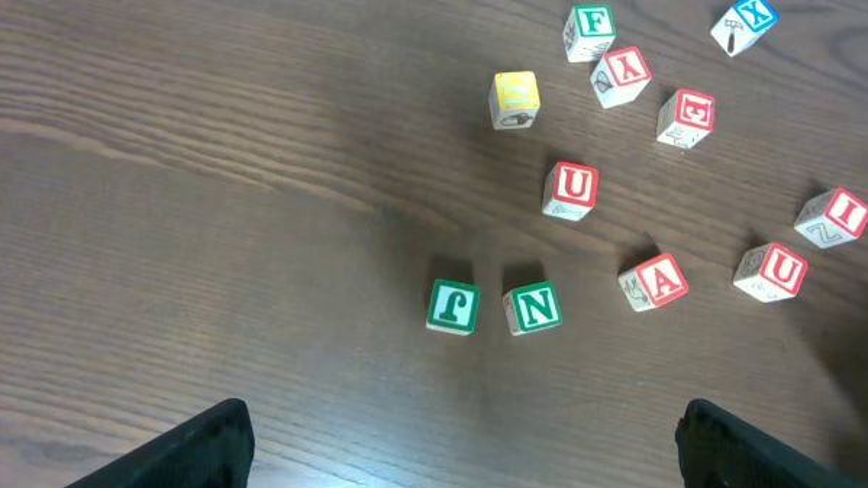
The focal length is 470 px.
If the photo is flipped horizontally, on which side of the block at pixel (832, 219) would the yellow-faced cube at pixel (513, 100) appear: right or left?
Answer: Right
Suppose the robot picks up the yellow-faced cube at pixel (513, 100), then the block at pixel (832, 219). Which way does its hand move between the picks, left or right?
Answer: Right
